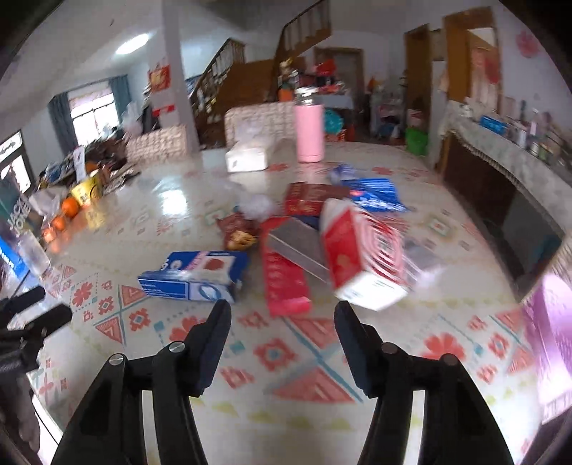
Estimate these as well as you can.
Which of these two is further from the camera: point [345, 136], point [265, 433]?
point [345, 136]
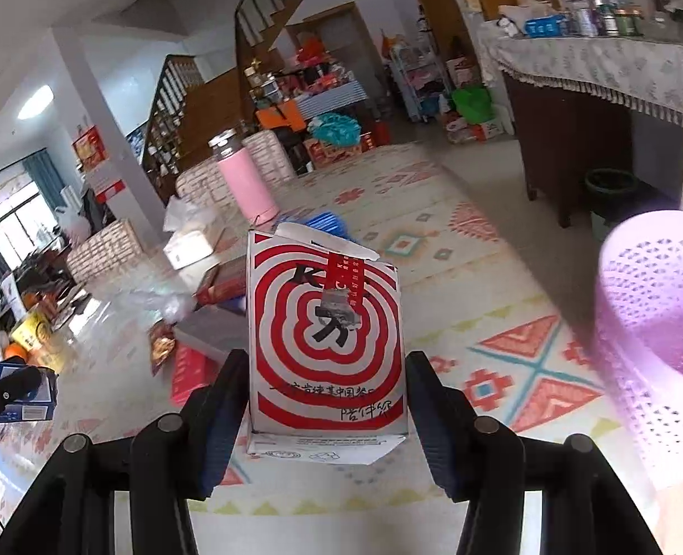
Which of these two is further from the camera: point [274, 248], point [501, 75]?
point [501, 75]
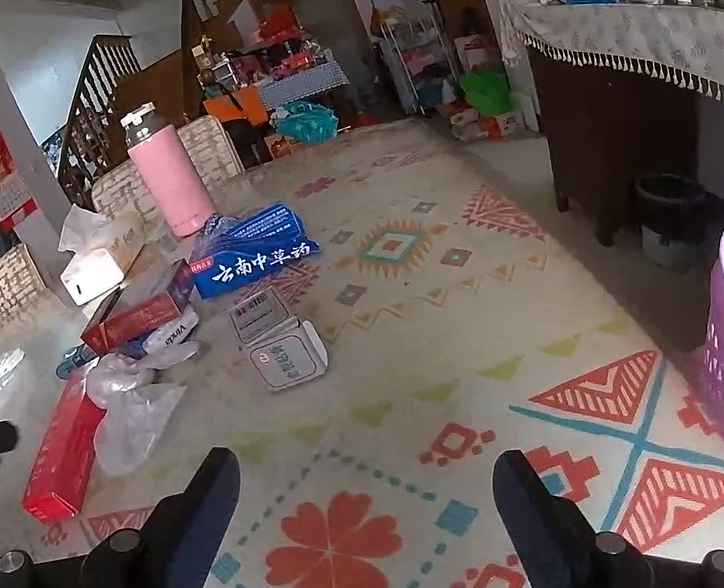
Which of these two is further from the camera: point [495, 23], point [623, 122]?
point [495, 23]
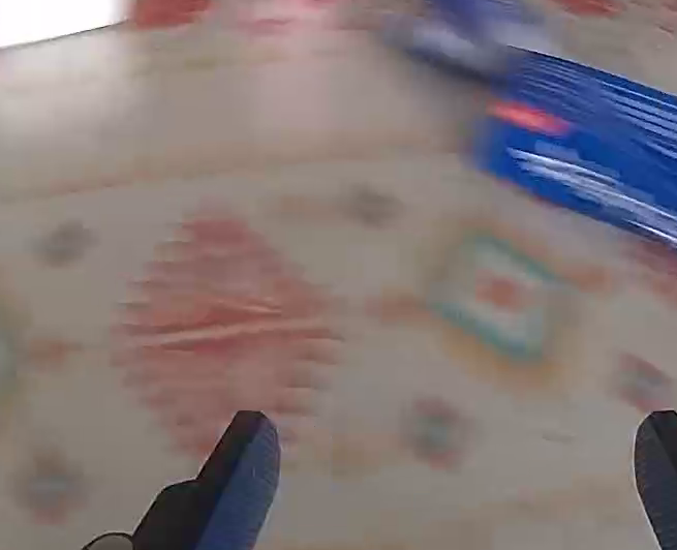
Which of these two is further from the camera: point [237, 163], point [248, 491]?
point [237, 163]
